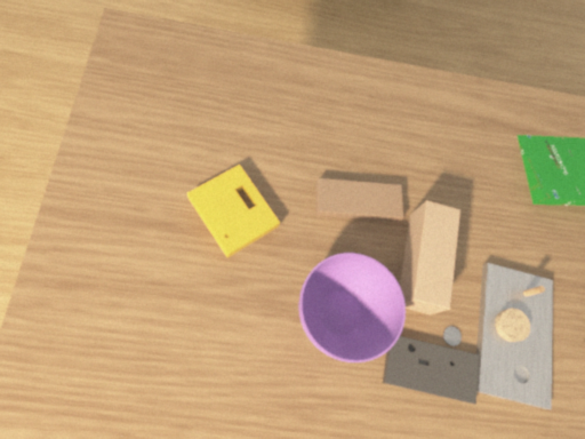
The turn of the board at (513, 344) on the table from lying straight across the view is 77 degrees.
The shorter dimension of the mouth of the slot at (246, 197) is 0.5 inches.
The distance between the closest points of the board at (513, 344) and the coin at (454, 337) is 0.8 inches.
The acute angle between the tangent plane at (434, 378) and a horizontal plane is 0 degrees.
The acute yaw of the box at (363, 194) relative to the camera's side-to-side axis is 1 degree.
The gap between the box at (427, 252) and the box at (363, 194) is 0.5 inches.
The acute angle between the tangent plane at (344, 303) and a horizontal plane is 0 degrees.
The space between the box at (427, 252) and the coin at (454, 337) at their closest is 0.9 inches.
